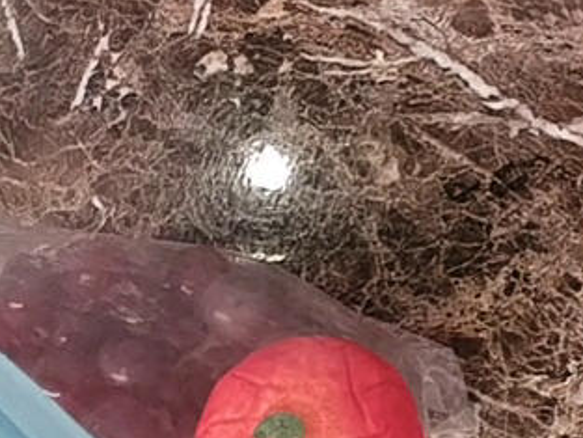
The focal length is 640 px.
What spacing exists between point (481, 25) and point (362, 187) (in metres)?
0.08

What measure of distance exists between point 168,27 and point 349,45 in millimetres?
89

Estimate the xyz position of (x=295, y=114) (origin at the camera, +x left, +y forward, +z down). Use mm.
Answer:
(-1, 255, -42)

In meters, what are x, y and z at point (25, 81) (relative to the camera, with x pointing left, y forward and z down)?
(0.143, 0.318, -0.075)

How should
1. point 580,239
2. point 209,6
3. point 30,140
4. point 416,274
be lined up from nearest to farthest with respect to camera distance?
1. point 580,239
2. point 416,274
3. point 209,6
4. point 30,140

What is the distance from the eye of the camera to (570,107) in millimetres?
215

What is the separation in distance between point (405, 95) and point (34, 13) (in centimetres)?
21.3

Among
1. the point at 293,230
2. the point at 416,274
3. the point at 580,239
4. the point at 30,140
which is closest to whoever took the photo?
the point at 580,239

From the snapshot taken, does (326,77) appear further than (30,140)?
No

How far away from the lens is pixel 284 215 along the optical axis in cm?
25.2

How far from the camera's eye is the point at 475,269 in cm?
22.2

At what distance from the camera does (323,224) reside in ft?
0.81

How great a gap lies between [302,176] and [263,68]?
5.1 centimetres

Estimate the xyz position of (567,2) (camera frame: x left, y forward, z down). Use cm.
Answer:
(-10.2, 21.8, -8.5)

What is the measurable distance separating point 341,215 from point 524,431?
0.347 feet

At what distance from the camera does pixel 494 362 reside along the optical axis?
0.708ft

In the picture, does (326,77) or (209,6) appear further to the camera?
(209,6)

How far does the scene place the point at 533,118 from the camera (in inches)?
8.64

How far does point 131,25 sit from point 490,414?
9.26 inches

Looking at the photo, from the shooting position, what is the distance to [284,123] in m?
0.26

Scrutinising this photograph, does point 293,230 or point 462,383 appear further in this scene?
point 293,230

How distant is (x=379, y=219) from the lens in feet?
0.78

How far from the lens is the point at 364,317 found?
23.5 cm
